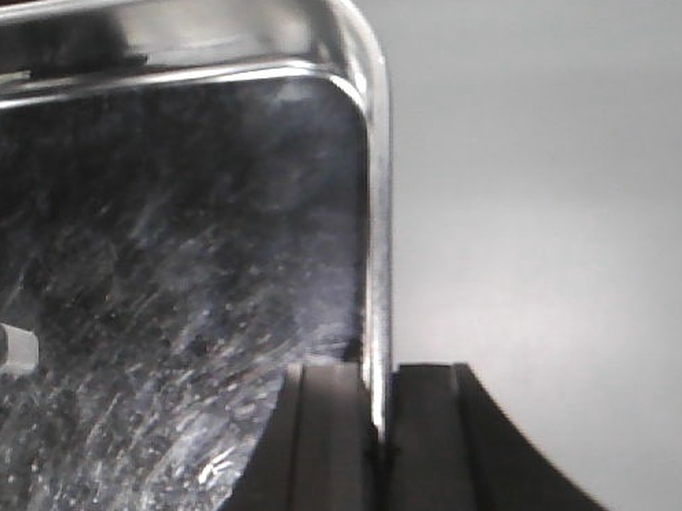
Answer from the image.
Does the spot at pixel 289,366 sit beyond the 50 mm mark from the camera? (Y/N) Answer: Y
Which sits further from the lens, the spot at pixel 674,330 or the spot at pixel 435,452? Answer: The spot at pixel 674,330 is deeper.
camera to the spot at pixel 556,143 distance pls Answer: About 1270 mm from the camera.
For my depth test, please say which of the spot at pixel 316,201 and the spot at pixel 37,28 is the farther object. Answer: The spot at pixel 37,28 is the farther one.
Can you tell how far the spot at pixel 323,290 is from the camera? Answer: Looks like 169 mm.
Tell me the distance between the spot at pixel 37,28 and the spot at pixel 674,330. Answer: That's roughly 1173 mm.
